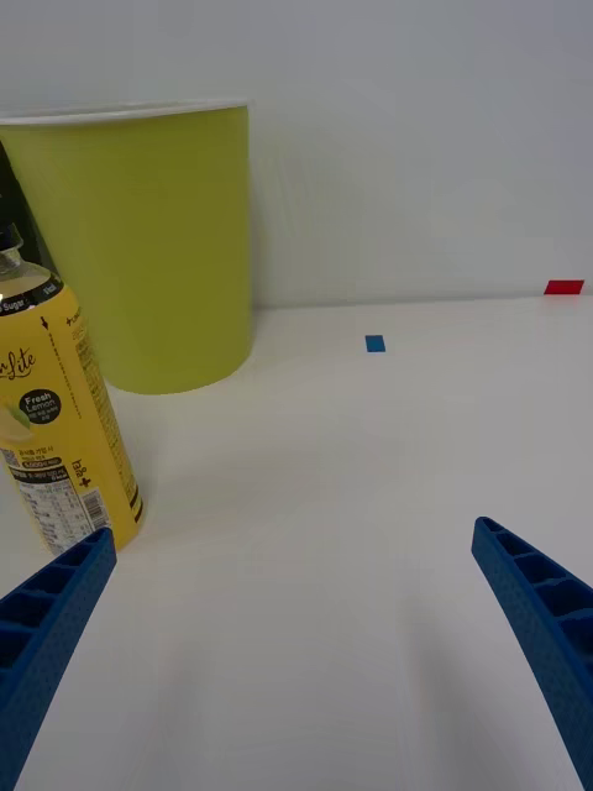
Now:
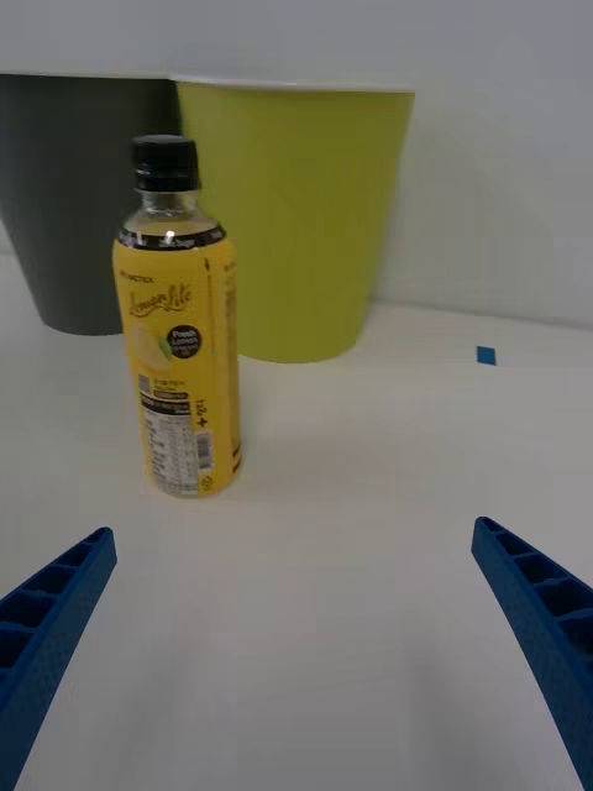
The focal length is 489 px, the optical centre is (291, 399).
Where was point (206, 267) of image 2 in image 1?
[45, 326]
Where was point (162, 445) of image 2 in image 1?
[48, 515]
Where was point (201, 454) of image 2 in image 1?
[94, 514]
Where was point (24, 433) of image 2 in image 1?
out of view
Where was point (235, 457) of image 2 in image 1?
[134, 507]
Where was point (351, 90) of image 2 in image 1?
[176, 112]
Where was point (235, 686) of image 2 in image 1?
[166, 754]
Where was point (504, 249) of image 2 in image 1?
[372, 238]
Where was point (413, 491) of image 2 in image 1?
[321, 497]
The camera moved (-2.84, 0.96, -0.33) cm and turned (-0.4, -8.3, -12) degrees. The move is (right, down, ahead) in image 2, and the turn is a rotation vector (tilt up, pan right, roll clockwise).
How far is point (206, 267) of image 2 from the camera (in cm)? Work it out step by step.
In image 1: (45, 326)
Lens distortion: small
With the camera's turn undone = (45, 326) rotated by (0.4, 8.3, 12) degrees = (147, 287)
Disparity in x = 147 - 206 = -59 px
Pixels from centre = 147 - 291 = -144 px
Depth = (focal length · move right - pixels from centre · move ahead) / disparity = (489 · (-2.84) - (-144) · (-0.33)) / (-59) = (-1388.76 - 47.52) / (-59) = -1436.28 / (-59) = 24.3 cm
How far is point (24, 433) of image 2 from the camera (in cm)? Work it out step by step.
In image 1: out of view, so can't triangulate
Depth by eye ≈ 36.3 cm
